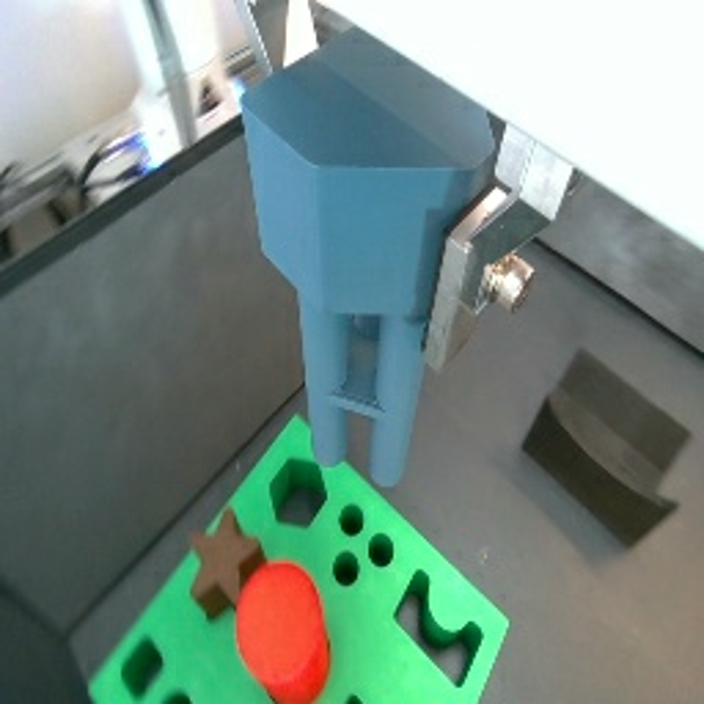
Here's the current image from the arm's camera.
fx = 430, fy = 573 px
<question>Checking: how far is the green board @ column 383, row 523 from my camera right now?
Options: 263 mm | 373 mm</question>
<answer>373 mm</answer>
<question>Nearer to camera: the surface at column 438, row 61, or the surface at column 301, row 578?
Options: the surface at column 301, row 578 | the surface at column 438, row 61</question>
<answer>the surface at column 438, row 61</answer>
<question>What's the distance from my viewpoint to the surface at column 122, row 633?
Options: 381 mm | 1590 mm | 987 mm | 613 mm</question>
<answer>381 mm</answer>
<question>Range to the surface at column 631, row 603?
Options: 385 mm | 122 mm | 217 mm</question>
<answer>385 mm</answer>
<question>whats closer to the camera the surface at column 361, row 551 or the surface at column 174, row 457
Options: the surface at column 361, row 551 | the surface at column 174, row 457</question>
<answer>the surface at column 361, row 551</answer>
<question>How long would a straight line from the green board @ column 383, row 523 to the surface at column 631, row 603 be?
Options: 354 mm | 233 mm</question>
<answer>233 mm</answer>
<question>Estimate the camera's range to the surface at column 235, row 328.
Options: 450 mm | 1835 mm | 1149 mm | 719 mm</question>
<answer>450 mm</answer>
